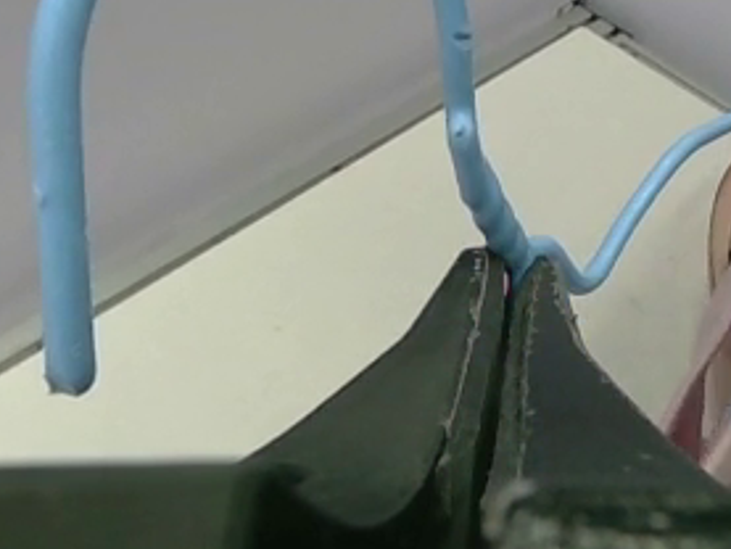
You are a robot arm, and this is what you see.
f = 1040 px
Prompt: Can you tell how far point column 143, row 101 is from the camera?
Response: 73.5 cm.

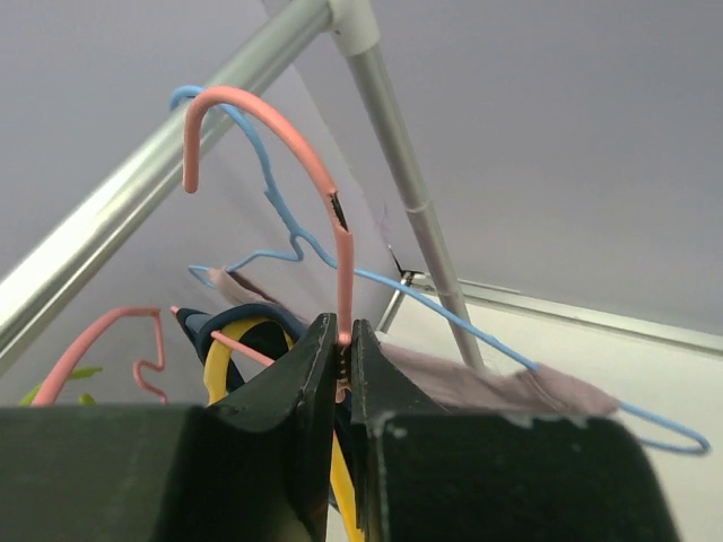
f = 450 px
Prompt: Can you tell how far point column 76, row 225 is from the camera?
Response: 14.4 cm.

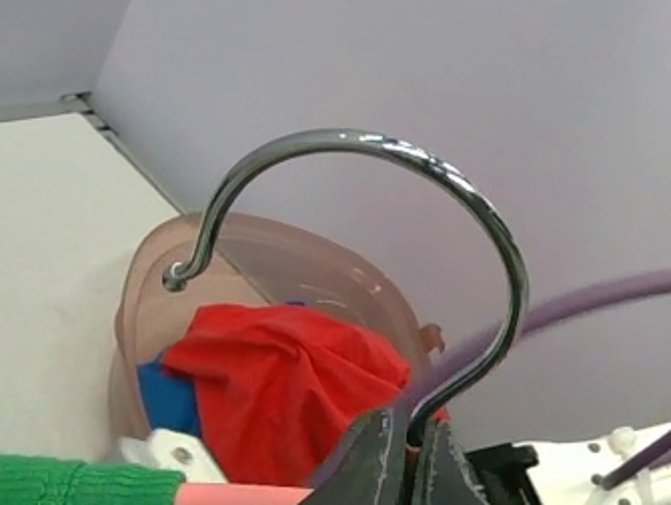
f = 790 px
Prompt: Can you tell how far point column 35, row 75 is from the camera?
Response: 99.2 cm.

